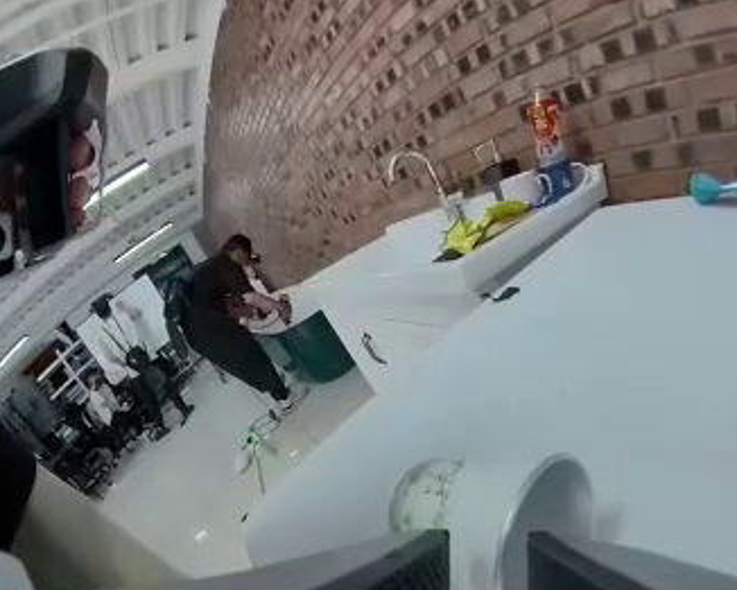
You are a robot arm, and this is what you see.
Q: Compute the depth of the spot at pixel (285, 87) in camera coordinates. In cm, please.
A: roughly 171.2 centimetres
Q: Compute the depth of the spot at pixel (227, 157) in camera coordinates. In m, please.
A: roughly 3.292 metres
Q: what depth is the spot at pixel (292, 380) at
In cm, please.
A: roughly 293.3 centimetres
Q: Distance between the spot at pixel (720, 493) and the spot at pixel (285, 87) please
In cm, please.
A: roughly 207.6 centimetres
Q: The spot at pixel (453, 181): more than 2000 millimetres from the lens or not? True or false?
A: false
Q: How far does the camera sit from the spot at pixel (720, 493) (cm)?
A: roughly 8.9 centimetres
